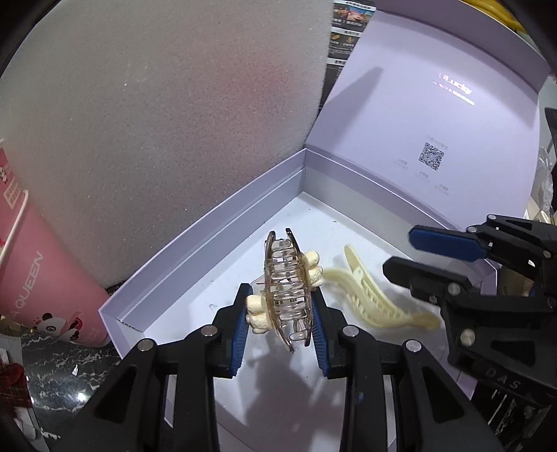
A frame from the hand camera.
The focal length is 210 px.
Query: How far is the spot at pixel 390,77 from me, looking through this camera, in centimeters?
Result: 14.0 centimeters
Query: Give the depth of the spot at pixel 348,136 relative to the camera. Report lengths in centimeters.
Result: 17.1 centimeters
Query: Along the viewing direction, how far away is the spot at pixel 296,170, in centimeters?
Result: 20.2 centimeters
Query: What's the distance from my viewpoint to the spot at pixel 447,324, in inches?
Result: 2.6 inches
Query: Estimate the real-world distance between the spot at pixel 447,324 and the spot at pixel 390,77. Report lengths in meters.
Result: 0.207 meters
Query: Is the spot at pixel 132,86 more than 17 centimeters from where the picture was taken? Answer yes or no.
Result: No
